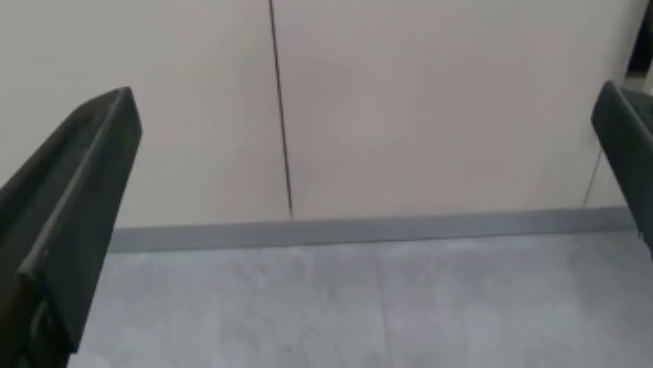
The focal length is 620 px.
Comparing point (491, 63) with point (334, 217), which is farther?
point (334, 217)

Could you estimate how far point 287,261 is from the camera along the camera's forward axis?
0.966m

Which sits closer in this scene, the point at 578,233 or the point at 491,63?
the point at 491,63

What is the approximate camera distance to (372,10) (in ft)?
2.146

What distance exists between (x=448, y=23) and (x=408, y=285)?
0.423 metres

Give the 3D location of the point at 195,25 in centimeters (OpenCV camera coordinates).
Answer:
(-14.3, -17.2, 65.6)

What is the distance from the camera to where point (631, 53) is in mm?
717

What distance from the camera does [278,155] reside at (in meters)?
0.800

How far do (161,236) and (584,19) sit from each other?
2.168 ft

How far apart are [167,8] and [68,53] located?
0.128m

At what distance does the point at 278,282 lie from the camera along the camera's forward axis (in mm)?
944

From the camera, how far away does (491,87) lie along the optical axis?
2.415 ft

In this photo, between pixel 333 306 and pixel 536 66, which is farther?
pixel 333 306

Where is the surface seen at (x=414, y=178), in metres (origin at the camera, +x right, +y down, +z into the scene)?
(0.118, -0.009, 0.840)

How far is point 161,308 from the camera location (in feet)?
3.023

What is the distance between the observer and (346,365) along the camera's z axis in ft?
2.832

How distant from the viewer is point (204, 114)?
0.744 m

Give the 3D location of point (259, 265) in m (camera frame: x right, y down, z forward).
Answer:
(-0.104, 0.123, 0.963)

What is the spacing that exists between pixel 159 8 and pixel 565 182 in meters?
0.583

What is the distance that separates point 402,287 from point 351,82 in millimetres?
359

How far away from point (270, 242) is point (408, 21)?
17.83 inches
